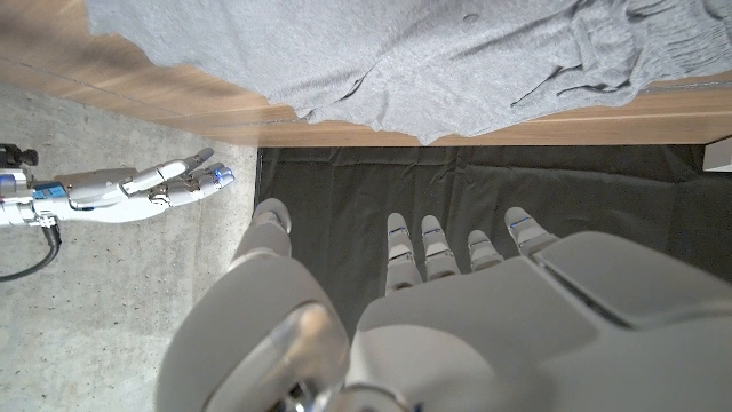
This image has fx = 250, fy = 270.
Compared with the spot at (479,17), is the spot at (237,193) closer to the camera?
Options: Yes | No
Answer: No
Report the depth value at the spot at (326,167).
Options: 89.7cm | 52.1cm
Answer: 89.7cm
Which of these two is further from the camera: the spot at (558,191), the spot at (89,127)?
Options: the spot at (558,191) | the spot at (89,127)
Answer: the spot at (89,127)
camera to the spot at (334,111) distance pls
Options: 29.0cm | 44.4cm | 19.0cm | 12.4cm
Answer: 44.4cm
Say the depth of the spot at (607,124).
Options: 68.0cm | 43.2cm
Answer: 43.2cm
